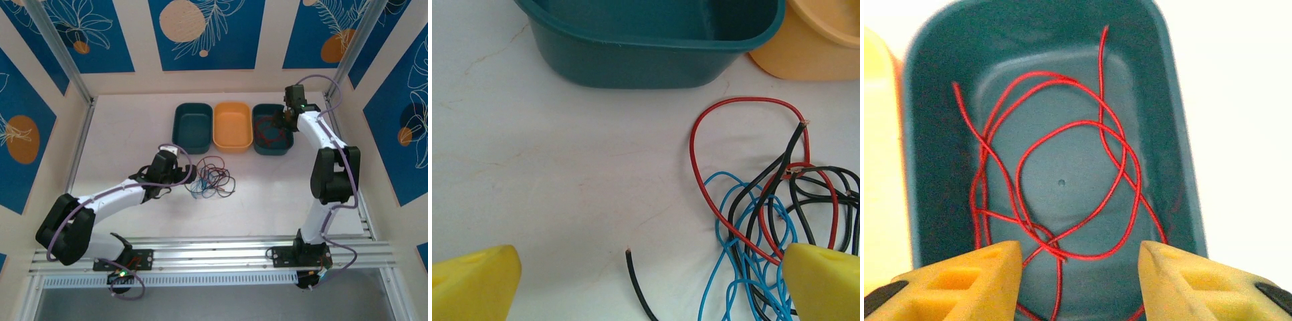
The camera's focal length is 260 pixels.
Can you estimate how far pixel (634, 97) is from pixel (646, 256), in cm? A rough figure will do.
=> The distance is about 11 centimeters.
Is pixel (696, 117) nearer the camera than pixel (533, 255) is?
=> nope
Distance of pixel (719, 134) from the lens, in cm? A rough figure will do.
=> 20 centimeters.
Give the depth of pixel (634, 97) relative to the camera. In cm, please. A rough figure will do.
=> Roughly 19 centimeters from the viewpoint.
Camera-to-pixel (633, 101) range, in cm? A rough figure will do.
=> The depth is 19 centimeters.
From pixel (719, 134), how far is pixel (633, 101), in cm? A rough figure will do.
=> approx 7 centimeters
